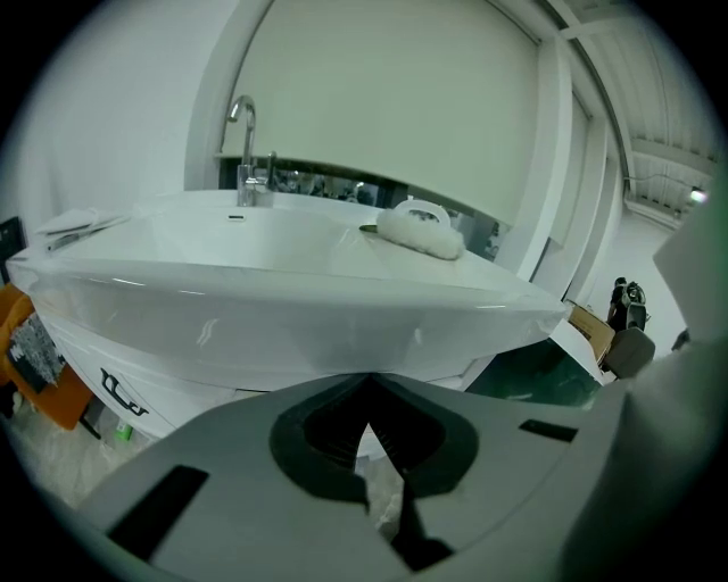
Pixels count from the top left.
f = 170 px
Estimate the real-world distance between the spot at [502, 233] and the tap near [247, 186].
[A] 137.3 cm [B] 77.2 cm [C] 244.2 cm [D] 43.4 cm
A
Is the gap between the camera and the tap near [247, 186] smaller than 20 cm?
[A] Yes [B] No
B
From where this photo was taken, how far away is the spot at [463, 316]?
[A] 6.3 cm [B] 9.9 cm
B
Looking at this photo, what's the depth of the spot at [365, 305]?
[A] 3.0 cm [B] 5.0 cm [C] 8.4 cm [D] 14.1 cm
C
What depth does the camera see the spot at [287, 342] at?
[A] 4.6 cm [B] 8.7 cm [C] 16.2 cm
B
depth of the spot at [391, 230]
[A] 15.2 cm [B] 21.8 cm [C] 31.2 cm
C
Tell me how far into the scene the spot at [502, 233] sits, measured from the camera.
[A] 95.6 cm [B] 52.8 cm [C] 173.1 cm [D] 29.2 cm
A
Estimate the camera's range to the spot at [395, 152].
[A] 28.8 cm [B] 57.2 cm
B
